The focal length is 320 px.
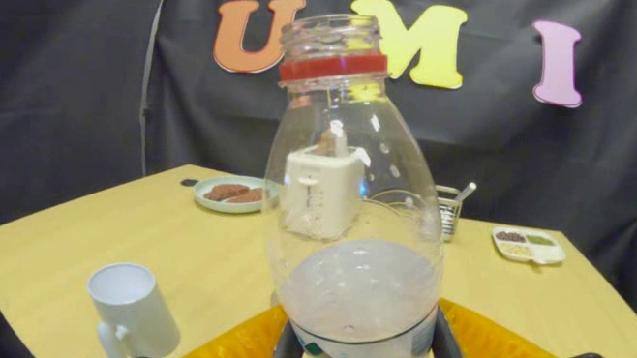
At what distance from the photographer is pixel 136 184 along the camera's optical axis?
0.870m

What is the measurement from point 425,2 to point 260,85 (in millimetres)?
602

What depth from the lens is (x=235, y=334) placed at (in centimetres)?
11.0

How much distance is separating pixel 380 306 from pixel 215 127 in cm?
106.2

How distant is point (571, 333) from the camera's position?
0.278 meters

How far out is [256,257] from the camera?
51.8 cm

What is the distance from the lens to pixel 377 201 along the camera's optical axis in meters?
0.088

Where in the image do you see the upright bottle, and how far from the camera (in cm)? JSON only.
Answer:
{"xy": [356, 237], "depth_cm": 8.9}

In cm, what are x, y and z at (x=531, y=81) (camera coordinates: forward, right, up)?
(69.3, 57.6, 31.6)

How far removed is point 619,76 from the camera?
579mm

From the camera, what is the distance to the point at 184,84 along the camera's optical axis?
1.065 m

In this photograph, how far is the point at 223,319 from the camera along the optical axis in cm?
35.6

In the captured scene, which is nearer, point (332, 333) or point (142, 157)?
point (332, 333)

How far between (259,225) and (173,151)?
70.5cm

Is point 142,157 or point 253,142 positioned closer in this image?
point 253,142

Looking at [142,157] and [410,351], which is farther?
[142,157]

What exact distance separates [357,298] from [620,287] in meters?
1.149

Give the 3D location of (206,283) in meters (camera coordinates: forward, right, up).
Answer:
(0.434, -0.172, -0.176)
